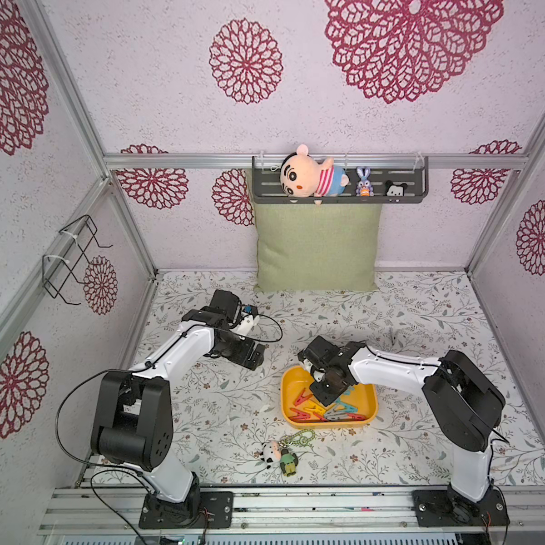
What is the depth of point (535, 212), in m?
0.963
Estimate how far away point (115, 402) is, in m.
0.466
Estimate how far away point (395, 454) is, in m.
0.836
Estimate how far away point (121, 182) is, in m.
1.011
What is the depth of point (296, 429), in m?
0.869
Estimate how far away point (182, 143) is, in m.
0.935
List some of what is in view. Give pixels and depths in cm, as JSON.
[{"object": "green square pillow", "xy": [302, 247], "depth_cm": 102.7}, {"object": "green toy keychain with chain", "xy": [289, 461], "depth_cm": 80.8}, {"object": "small blue bunny figure", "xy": [365, 189], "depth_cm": 91.8}, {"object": "black white mouse figure", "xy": [394, 192], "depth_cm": 93.5}, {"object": "pink boy plush doll", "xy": [303, 176], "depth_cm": 85.8}, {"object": "cow plush keychain", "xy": [270, 452], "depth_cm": 81.7}]
